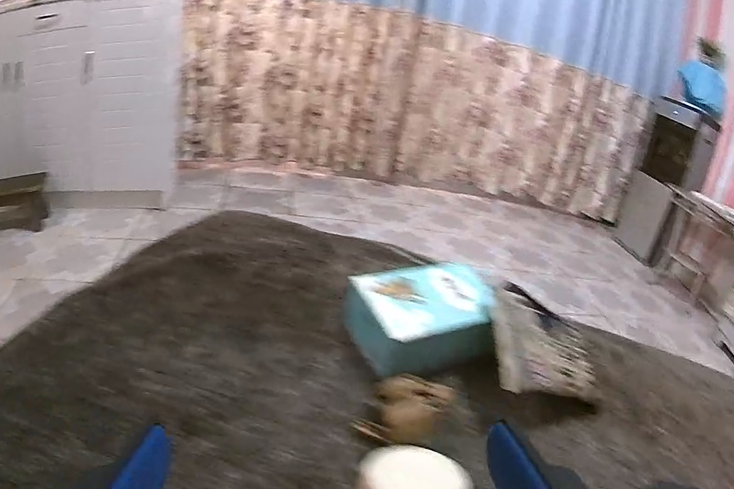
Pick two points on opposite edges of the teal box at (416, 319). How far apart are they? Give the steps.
Real size ≈ 11.2 cm
Edge pixels: (348, 331), (489, 308)
Size in the image = √((489 - 348)² + (331 - 308)²) = 143 px
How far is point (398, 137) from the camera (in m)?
2.219
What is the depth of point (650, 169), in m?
2.073
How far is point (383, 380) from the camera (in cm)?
31.5
